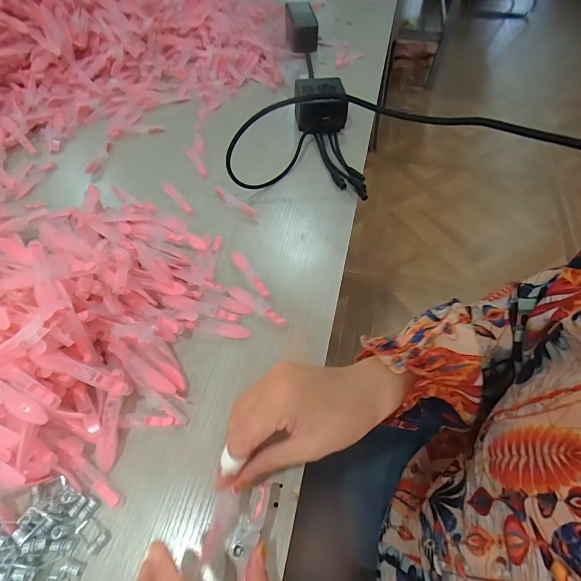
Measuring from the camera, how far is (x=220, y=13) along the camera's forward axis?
72.8 centimetres

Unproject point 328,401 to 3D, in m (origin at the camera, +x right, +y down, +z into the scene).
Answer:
(0.026, 0.077, 0.239)

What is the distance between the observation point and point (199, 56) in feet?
2.225

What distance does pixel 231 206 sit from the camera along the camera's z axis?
445 millimetres

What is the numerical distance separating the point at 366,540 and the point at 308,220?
41.4 cm

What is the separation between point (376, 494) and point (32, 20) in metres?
0.916

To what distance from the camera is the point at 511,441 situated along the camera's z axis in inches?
9.20

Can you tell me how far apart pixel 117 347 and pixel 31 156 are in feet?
1.336

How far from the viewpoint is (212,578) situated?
0.239 metres

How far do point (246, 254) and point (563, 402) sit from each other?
310 millimetres

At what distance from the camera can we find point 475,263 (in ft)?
4.480

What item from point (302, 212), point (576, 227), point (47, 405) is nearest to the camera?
point (47, 405)

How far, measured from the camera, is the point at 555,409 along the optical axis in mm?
220

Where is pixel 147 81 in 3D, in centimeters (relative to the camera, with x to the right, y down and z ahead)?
(-25.6, -37.4, 61.9)

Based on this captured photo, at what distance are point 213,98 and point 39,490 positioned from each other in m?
0.598

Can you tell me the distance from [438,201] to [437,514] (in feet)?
4.904

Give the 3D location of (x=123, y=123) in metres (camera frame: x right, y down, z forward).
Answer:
(-0.269, -0.269, 0.556)

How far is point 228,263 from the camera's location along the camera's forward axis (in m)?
0.393

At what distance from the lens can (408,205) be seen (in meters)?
1.508

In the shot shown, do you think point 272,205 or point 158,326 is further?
point 272,205

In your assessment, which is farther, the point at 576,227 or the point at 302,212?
the point at 576,227

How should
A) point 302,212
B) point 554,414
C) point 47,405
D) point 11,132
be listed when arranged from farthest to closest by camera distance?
point 11,132
point 302,212
point 47,405
point 554,414
